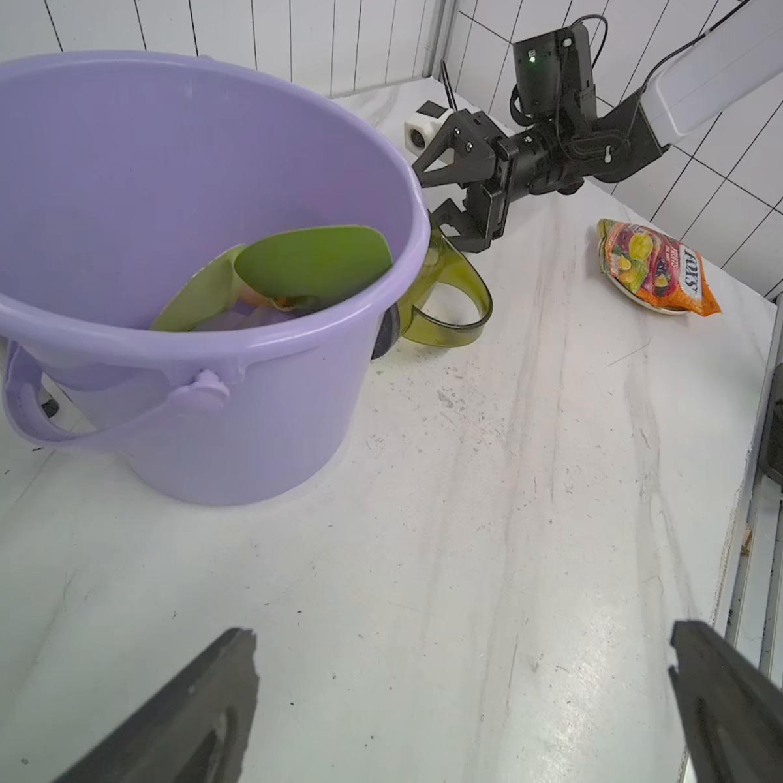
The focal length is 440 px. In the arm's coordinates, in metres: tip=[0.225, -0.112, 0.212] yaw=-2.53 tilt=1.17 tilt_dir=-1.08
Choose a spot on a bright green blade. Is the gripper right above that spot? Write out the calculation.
Bright green blade: at (317, 260)
Going straight down, the gripper lands at: (351, 723)
Error right in the picture ≈ -0.056 m
Error up in the picture ≈ 0.178 m
Picture right, in the arm's axes = (cos(yaw), sin(yaw)) = (cos(-2.53), sin(-2.53)) = (-0.819, -0.574)
Picture up, in the arm's axes = (-sin(yaw), cos(yaw)) = (0.574, -0.819)
Move = error right * picture right + error up * picture up = -0.056 * (-0.819, -0.574) + 0.178 * (0.574, -0.819) = (0.148, -0.114) m
Target = tip + move = (0.225, -0.112) + (0.148, -0.114) = (0.373, -0.226) m
Length of the move = sqrt(0.148^2 + (-0.114)^2) = 0.187 m
Lined up (within 0.02 m)? 0.187 >= 0.02, so no
